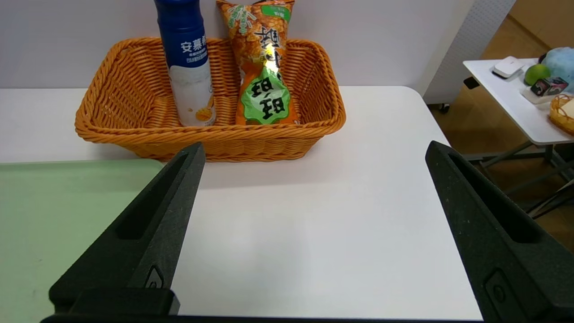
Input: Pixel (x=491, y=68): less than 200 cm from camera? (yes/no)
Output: Yes
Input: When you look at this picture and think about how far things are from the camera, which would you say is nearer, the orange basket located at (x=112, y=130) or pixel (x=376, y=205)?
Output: The orange basket located at (x=112, y=130)
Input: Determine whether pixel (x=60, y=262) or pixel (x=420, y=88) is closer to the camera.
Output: Pixel (x=60, y=262)
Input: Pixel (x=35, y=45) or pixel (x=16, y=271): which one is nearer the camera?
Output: Pixel (x=16, y=271)
